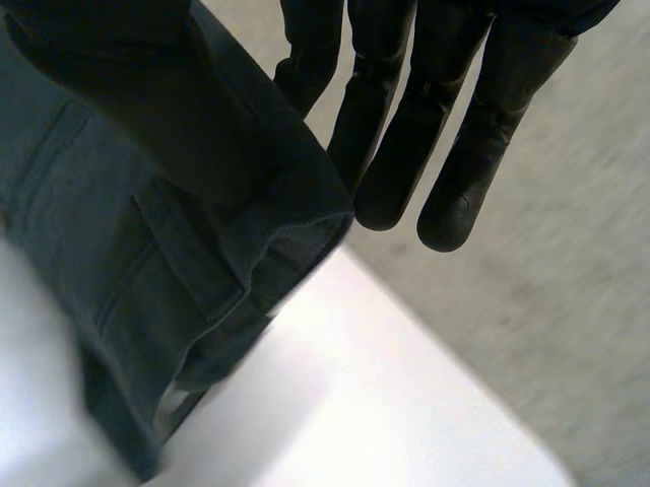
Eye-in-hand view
From the viewpoint of this photo, pixel <566, 300> is sixty centimetres away.
Pixel <406, 228> lies at a distance from pixel <551, 78> of about thirty-one centimetres.
Seen from the camera, pixel <611, 286> lies at a depth of fifty-seven centimetres.
In the depth comparison of pixel <566, 189> and pixel <343, 62>, the closer one is pixel <566, 189>.
Measured from the camera, pixel <516, 210> is sixty-two centimetres away.
Between pixel <406, 228> and pixel <551, 78>, the lens is nearest to pixel <551, 78>.
Taking depth into account, pixel <566, 189> and pixel <611, 286> are sixteen centimetres apart.
